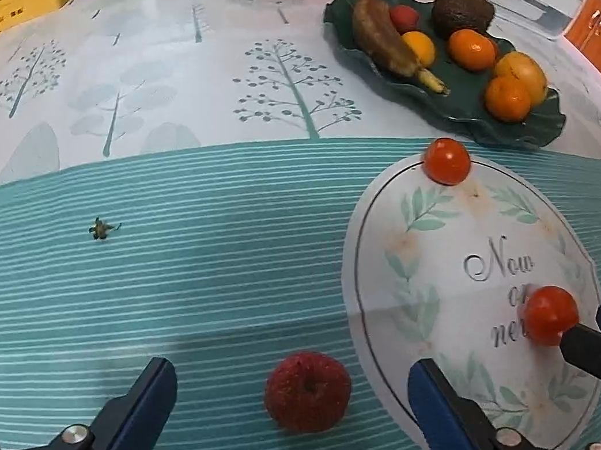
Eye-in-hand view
Q1. If this photo were flipped left to right, would the large orange seen at [506, 92] appear to the left or right of the dark red fruit seen at [307, 393]?
A1. left

Q2. Is the right half of the image free of the part of the white plate seen at [438, 269]?
A2. no

Q3. Working leftmost-first in the camera view, which should be grasped before the other, the brown banana or the large orange seen at [506, 92]?
A3. the brown banana

Q4. Would taping a card over the right half of the image leave the white plate seen at [438, 269] mostly uncovered?
A4. no

